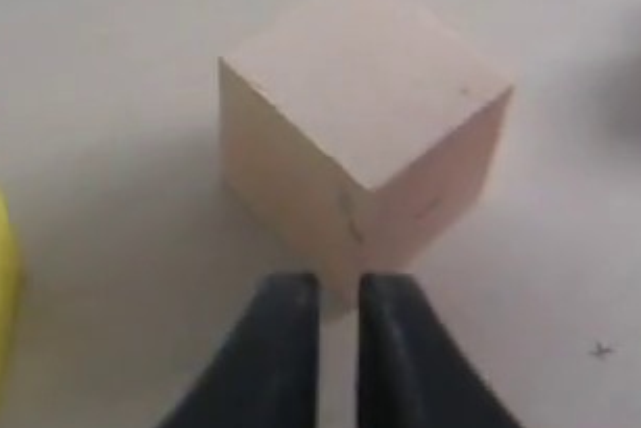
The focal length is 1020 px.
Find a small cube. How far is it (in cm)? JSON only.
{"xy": [364, 113], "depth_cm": 36.3}
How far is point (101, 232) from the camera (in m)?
0.413
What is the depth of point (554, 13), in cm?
51.7
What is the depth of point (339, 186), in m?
0.354
